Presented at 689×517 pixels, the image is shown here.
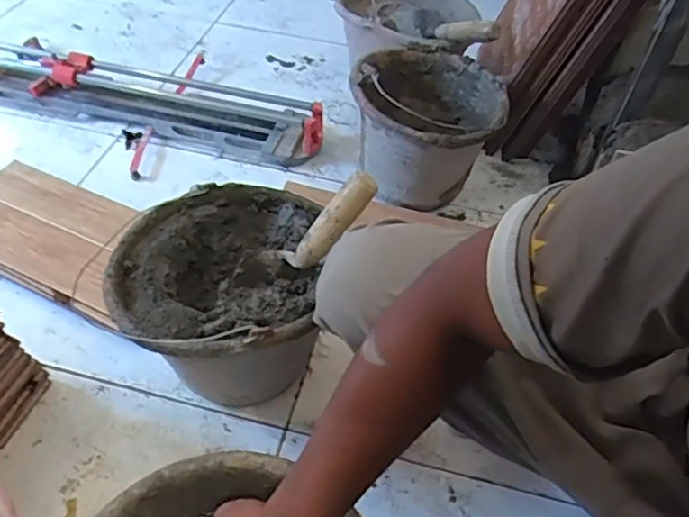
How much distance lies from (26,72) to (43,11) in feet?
1.18

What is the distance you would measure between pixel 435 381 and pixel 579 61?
857mm

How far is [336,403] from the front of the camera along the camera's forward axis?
436 mm

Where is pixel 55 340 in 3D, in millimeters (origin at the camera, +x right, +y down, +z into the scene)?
(-413, 118, 825)

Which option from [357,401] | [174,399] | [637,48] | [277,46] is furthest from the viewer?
[277,46]

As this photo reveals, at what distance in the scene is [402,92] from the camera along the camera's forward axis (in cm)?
114.0

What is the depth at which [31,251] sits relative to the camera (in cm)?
88.3

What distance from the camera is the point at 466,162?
101.7cm

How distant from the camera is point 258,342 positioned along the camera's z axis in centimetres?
61.2

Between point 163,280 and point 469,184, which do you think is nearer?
point 163,280

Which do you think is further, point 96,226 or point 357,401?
point 96,226

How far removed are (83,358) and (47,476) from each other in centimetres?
17.0

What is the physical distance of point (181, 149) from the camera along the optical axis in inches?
44.89

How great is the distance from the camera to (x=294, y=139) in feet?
3.65

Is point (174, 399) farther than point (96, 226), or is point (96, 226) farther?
point (96, 226)

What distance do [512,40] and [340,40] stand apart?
427mm

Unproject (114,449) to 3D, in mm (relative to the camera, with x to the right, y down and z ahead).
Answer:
(-289, 241, 730)

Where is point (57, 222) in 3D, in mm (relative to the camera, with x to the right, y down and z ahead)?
(-459, -57, 924)

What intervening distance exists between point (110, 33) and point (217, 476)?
1253mm

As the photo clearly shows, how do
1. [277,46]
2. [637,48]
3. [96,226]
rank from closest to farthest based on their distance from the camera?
[96,226]
[637,48]
[277,46]

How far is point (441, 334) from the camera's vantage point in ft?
1.30

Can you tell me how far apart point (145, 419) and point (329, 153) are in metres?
0.63

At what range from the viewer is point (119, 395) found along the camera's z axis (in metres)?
0.78
